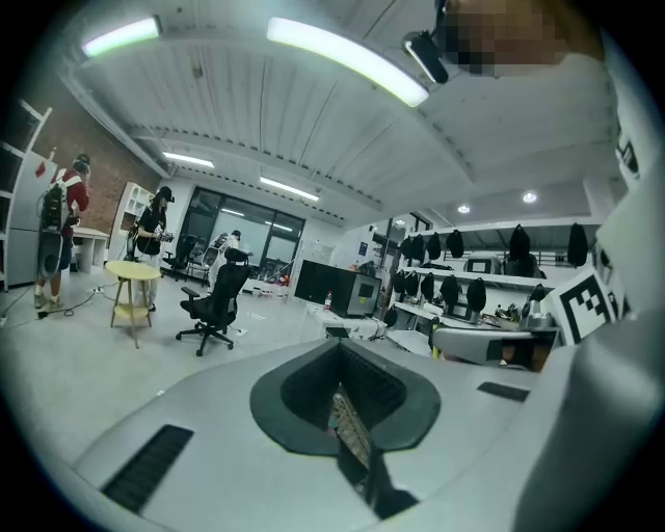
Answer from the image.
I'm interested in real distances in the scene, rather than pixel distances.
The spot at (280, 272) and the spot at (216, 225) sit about two hundred twenty-four centimetres from each other.
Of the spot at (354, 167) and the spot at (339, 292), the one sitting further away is the spot at (354, 167).
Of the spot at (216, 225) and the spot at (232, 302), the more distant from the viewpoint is the spot at (216, 225).
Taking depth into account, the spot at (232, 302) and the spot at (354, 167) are two hundred fifty-four centimetres apart.
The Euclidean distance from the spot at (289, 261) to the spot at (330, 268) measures three hundred five centimetres.
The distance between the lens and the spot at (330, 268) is one hundred seventy-three centimetres.
